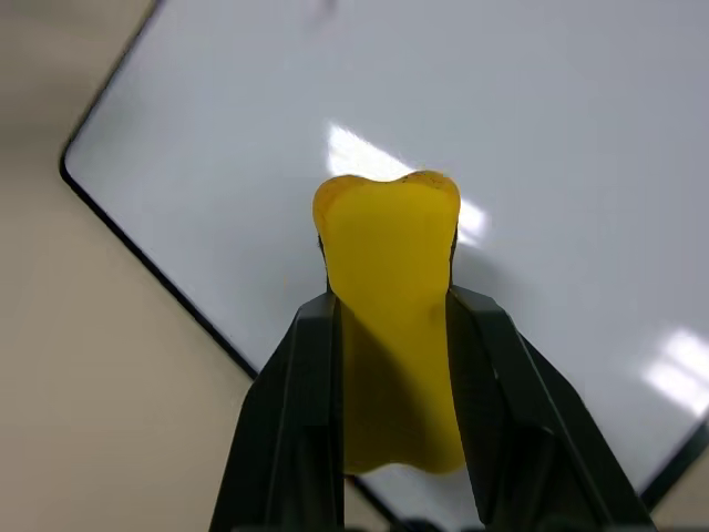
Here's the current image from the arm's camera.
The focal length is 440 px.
1. Say which is nearer to the lens: the spot at <545, 311> or the spot at <338, 210>.
The spot at <338, 210>.
2. For this image, determine the depth of the spot at <567, 391>.
6.7 cm.
3. Estimate depth: the spot at <433, 432>.
9.2 cm.
4. hey which is further back, the spot at <207, 314> or the spot at <295, 338>
The spot at <207, 314>.
5. Is the separation between the spot at <185, 333> and the camera under 40 cm?
Yes.
